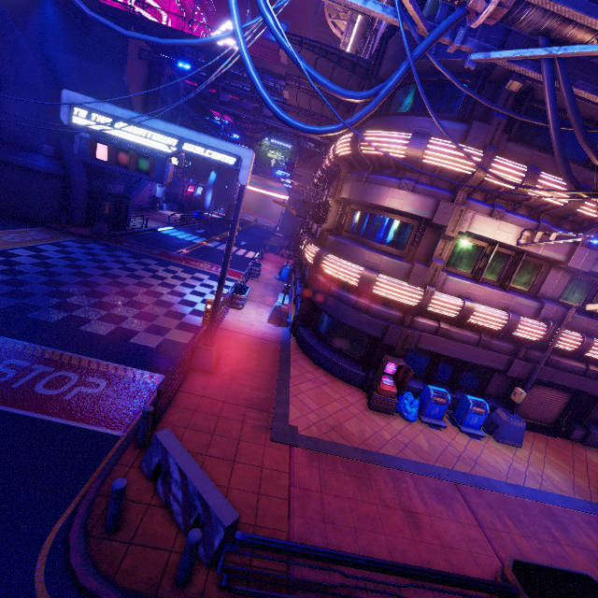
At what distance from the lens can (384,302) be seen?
11.5m

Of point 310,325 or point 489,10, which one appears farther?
point 310,325

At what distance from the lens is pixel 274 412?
9.34 metres

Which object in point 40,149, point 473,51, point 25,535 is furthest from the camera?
point 40,149

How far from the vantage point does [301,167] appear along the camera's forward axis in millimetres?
38812

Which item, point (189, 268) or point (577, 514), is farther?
point (189, 268)

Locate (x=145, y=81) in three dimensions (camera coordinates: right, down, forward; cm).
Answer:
(-1073, -1517, 2088)

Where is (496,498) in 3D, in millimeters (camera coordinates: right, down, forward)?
(5721, 5775, 8656)

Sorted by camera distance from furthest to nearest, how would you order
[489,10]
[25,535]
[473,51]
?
[473,51]
[489,10]
[25,535]

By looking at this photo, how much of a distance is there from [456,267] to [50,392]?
45.1 feet

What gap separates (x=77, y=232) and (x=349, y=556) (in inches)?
999

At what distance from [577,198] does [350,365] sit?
28.4ft

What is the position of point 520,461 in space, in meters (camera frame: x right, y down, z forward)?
(7.99, 5.84, 10.77)

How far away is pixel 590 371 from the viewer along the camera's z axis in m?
12.6

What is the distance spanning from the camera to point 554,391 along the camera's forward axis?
13.3m

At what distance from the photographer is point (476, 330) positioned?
11.9 meters

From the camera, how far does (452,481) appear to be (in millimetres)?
8750

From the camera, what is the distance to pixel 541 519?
841 cm

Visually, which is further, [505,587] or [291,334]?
[291,334]

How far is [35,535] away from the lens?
5.00m

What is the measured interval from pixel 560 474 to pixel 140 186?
45.2 metres

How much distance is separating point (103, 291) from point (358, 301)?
11.9 meters

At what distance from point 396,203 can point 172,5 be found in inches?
2100
